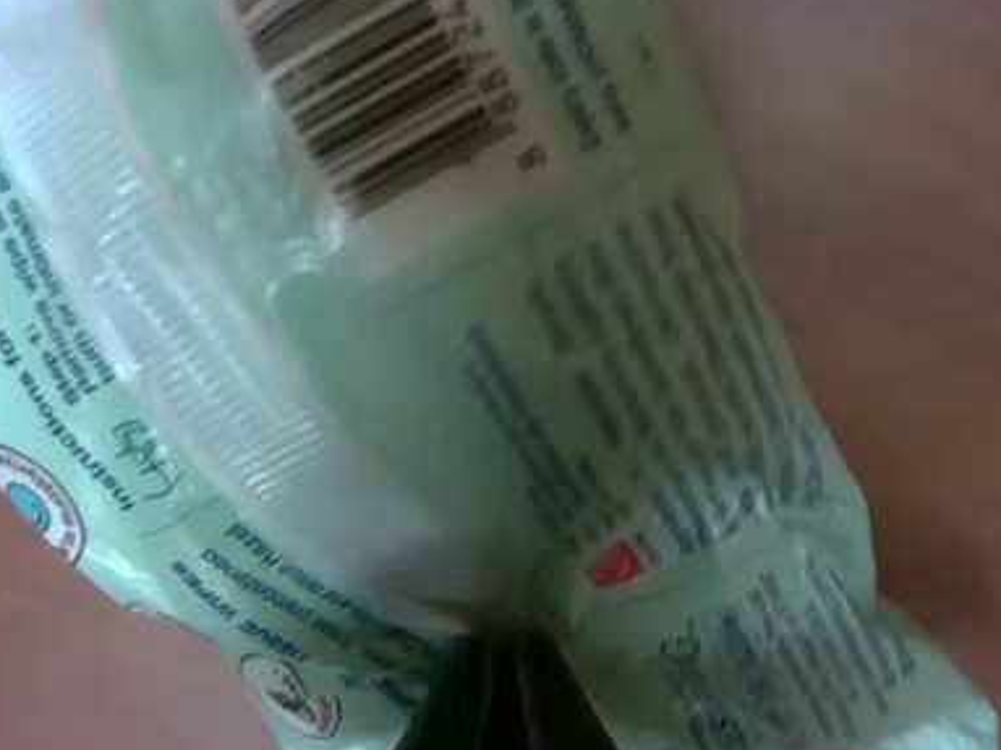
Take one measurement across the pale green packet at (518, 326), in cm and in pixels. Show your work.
True size ~ 6.8 cm
Edge pixels: (201, 467), (739, 229)
Size in the image = sqrt((739 - 201)**2 + (467 - 229)**2) = 588 px
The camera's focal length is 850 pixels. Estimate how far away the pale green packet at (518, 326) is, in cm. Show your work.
Depth = focal length * true size / size in the image = 850 * 6.8 / 588 = 9.8 cm
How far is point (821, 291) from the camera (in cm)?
10.2
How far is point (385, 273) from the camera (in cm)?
9.4
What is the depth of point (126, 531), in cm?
9.6
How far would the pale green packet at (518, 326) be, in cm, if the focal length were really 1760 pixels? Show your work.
Depth = focal length * true size / size in the image = 1760 * 6.8 / 588 = 20.4 cm
